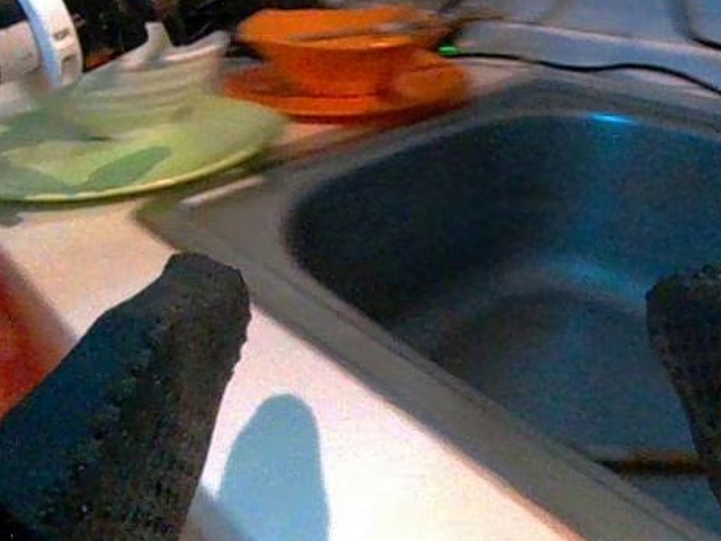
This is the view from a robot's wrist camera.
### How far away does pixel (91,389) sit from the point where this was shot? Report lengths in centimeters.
Maybe 6.7 cm.

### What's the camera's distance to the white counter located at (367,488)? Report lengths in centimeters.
I'd estimate 20.3 cm.

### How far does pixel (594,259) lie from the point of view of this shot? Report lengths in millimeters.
It's 562 mm away.

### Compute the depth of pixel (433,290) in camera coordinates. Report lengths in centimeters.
54.0 cm from the camera.

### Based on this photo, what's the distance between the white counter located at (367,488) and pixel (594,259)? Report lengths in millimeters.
approx 425 mm

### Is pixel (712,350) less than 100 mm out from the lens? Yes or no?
yes

